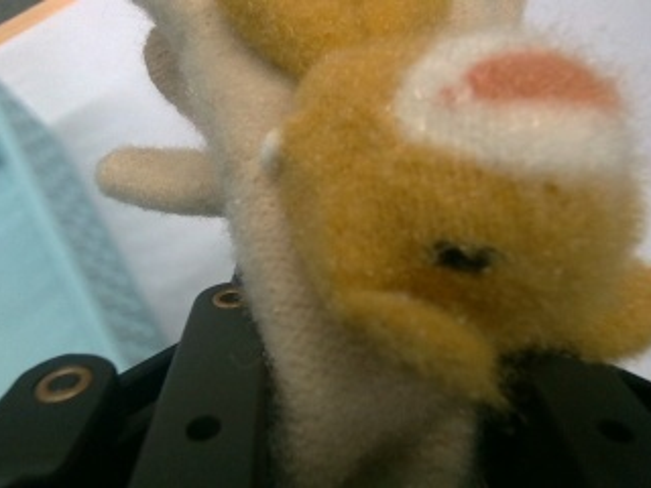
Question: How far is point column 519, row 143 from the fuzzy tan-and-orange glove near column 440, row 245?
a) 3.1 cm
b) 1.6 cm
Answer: b)

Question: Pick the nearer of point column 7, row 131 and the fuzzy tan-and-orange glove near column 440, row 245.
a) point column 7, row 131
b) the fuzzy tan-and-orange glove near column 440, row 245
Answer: b)

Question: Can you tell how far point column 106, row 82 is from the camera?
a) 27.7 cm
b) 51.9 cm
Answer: a)

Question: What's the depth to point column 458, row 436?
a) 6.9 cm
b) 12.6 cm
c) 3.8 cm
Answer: a)

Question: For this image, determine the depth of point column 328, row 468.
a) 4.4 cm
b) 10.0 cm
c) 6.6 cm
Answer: c)

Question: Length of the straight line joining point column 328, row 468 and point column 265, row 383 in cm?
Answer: 1.6 cm.

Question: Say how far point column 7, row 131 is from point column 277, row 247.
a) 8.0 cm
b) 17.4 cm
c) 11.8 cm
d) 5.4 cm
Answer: b)

